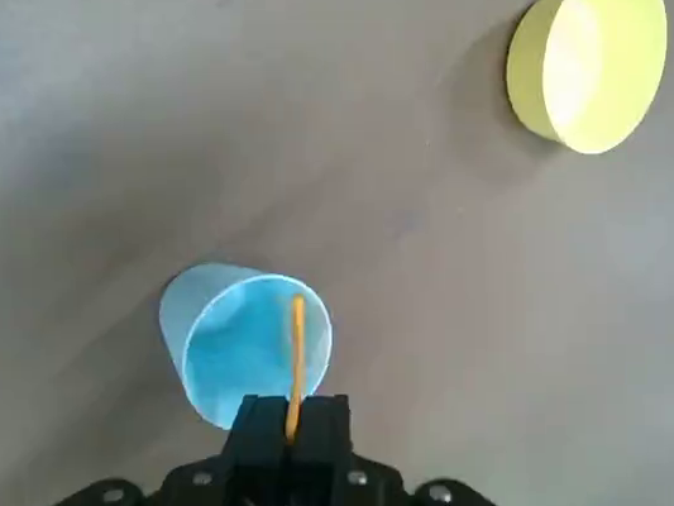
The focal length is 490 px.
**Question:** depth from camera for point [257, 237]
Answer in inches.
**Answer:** 11.8

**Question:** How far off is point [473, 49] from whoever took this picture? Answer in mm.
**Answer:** 334

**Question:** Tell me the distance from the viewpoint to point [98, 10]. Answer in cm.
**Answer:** 23.3

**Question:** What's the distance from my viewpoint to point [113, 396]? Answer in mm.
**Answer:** 284

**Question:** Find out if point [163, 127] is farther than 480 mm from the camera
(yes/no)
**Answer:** No

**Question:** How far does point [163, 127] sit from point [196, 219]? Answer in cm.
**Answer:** 5.3

